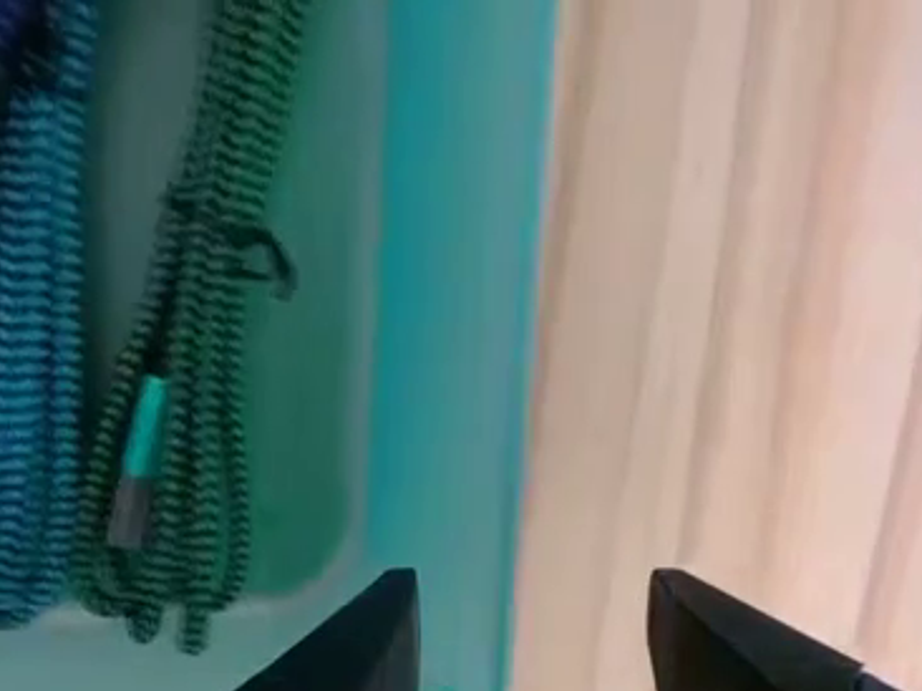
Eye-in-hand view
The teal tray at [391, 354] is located 6.4 centimetres from the end effector's fingertips.
